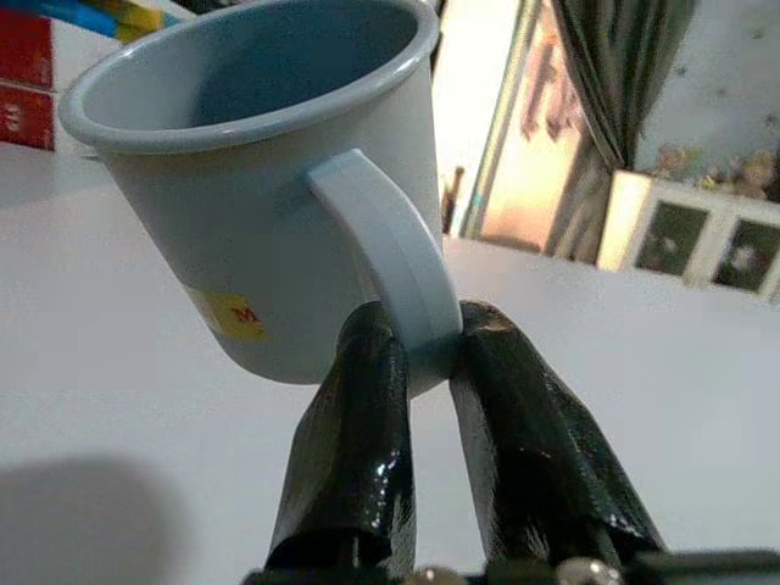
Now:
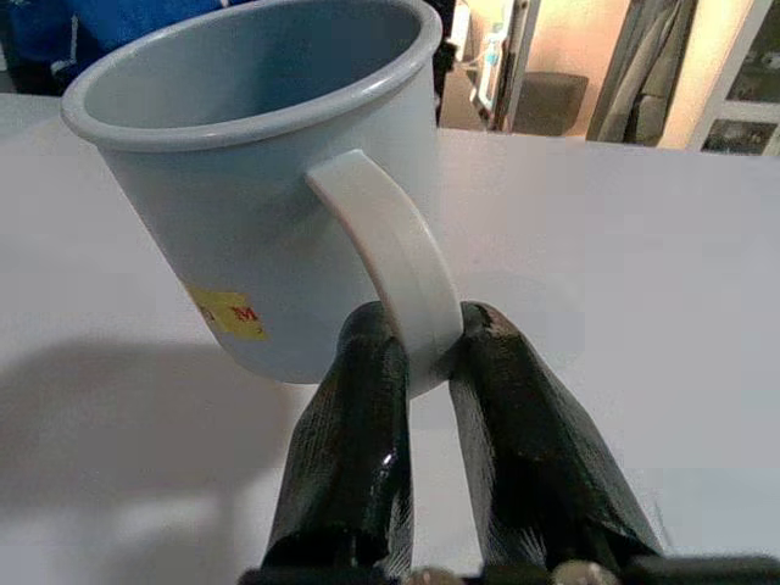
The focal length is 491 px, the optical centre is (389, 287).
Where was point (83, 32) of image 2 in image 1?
hidden
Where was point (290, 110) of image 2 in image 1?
moved
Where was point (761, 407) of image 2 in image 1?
hidden
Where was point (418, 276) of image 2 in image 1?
moved
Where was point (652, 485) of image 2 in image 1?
hidden
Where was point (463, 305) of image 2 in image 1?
on the gripper
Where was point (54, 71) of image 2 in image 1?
hidden
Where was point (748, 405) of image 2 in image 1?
hidden
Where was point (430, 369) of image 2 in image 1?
on the gripper
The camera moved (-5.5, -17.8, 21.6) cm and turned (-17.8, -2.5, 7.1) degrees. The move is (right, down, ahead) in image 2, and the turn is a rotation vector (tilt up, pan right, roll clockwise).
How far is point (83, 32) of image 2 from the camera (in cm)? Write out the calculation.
Match in image 1: hidden, so can't triangulate
Estimated depth ≈ 54.9 cm
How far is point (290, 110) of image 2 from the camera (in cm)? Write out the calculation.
Match in image 1: it moved, so can't triangulate
Estimated depth ≈ 8.5 cm
